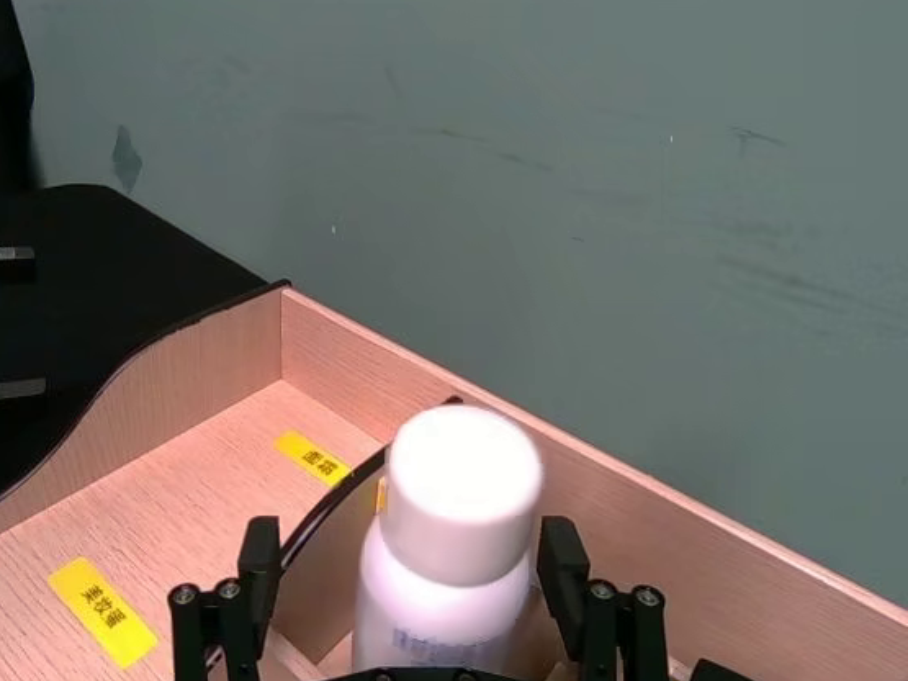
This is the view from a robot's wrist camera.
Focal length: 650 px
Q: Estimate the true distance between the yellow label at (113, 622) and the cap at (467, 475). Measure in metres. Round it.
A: 0.15 metres
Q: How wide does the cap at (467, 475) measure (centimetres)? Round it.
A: 3 centimetres
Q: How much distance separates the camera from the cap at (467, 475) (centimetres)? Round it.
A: 14 centimetres
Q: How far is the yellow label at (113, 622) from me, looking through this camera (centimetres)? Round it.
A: 22 centimetres
